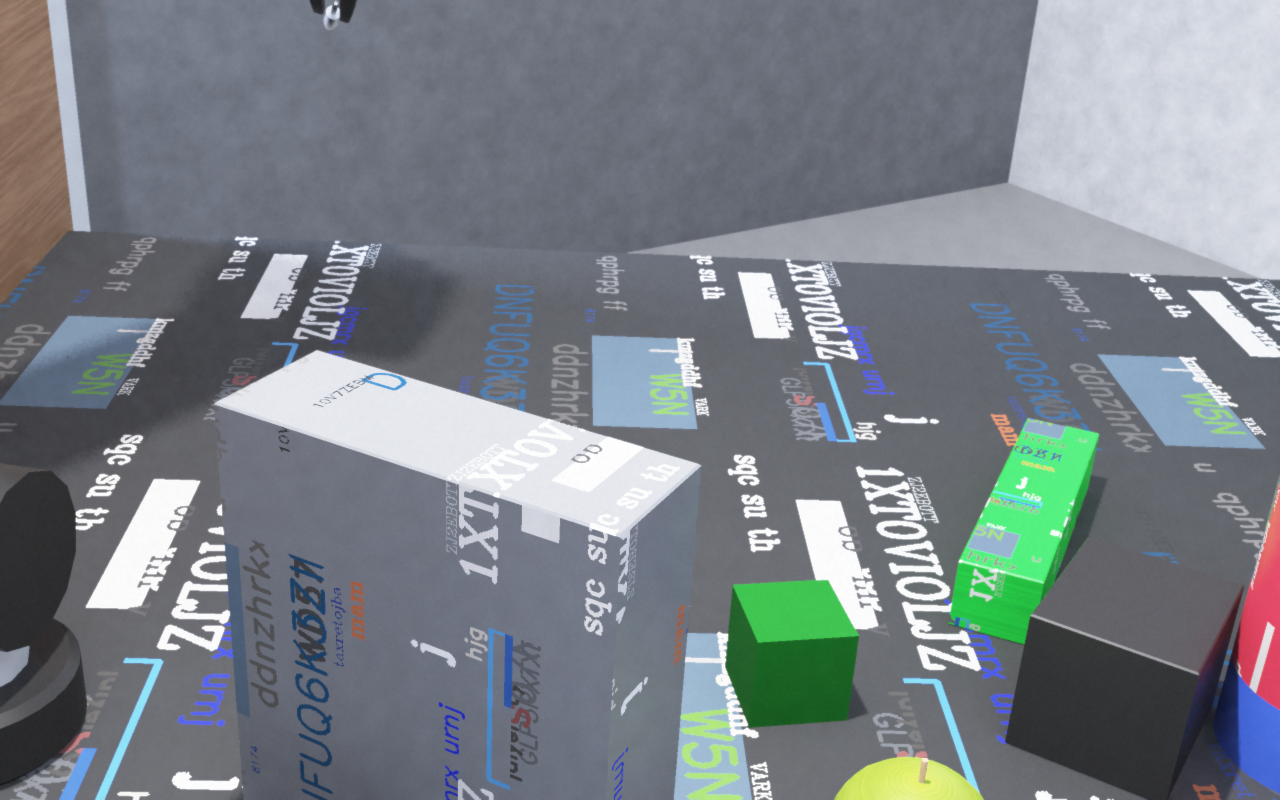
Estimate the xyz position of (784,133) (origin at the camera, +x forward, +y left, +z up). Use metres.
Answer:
(3.588, -0.345, 0.635)

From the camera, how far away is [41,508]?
0.62 metres

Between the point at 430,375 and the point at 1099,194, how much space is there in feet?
10.48

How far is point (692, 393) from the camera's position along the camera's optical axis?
100.9cm

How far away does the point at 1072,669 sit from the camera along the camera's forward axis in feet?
2.16

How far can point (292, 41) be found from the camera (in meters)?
2.81

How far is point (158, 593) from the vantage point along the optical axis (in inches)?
29.98

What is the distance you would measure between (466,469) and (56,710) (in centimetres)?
26.4

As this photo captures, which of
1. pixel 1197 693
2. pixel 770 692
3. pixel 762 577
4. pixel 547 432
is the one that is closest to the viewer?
pixel 547 432

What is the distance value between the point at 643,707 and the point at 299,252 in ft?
2.56

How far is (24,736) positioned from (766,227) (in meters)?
3.15

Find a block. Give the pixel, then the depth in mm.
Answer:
(790, 653), 676 mm

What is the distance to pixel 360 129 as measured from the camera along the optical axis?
295.4 centimetres

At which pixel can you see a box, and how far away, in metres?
[1023,531], 0.788 metres

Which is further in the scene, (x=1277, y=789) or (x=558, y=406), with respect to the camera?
(x=558, y=406)

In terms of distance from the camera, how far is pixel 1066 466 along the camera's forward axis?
858mm

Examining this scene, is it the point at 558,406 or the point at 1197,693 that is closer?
the point at 1197,693

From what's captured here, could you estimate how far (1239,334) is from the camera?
1158 millimetres

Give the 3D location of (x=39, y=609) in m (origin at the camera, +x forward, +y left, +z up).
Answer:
(0.627, 0.250, -0.087)
